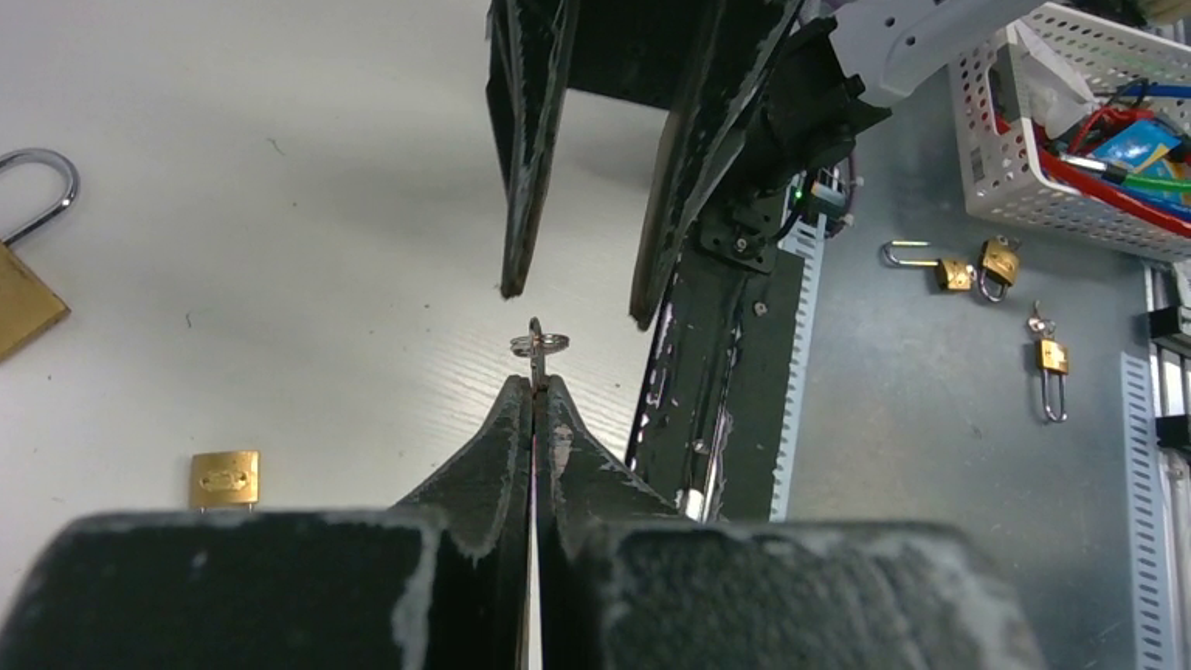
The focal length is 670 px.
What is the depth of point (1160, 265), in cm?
69.5
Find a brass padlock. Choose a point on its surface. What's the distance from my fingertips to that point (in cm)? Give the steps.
Where the fingertips would meet: at (534, 384), depth: about 14.9 cm
Brass padlock: at (996, 259), depth: about 61.9 cm
Forward = object depth - fingertip depth = 61.9 - 14.9 = 47.0 cm
Right of the fingertips: about 42.3 cm
Down from the fingertips: about -5.6 cm
Distance = sqrt(forward^2 + right^2 + down^2) = sqrt(47.0^2 + 42.3^2 + (-5.6)^2) = 63.5 cm
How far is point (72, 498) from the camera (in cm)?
38.0
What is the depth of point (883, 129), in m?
0.64
